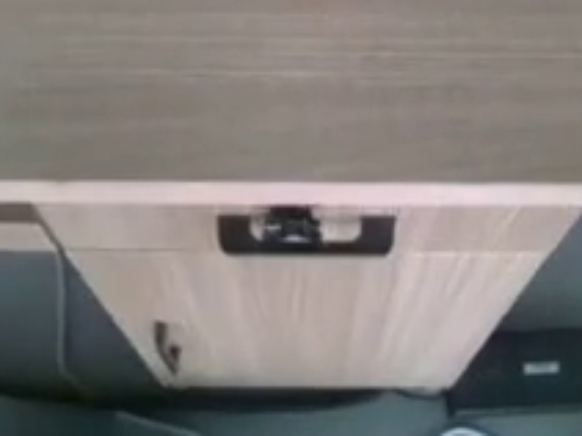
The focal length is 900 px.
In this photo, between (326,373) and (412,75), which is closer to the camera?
(412,75)

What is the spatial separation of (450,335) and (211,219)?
34.6cm

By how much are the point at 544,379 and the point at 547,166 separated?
2.376 feet

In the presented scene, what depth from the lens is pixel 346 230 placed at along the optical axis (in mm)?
544

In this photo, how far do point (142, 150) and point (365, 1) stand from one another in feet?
0.51

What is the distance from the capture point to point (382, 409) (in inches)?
45.69

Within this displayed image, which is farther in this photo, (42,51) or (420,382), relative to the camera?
(420,382)

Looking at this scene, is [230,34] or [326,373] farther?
[326,373]

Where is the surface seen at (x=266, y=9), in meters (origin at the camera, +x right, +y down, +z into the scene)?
(-0.014, -0.119, 0.504)

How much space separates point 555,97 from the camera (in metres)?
0.49

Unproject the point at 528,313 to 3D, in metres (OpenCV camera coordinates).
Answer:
(0.306, 0.120, 1.196)

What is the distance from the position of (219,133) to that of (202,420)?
2.429ft

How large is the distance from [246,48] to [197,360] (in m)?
0.48

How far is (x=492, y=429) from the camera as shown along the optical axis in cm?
115.2

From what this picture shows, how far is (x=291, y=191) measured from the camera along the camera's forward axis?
477mm

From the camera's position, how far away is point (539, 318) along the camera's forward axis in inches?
46.92

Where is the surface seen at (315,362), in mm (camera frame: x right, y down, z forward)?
(25, 141, 923)

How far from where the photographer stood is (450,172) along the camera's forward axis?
475mm

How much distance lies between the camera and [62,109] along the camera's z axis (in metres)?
0.48

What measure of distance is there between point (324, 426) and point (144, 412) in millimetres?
221

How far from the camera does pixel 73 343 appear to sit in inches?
44.71
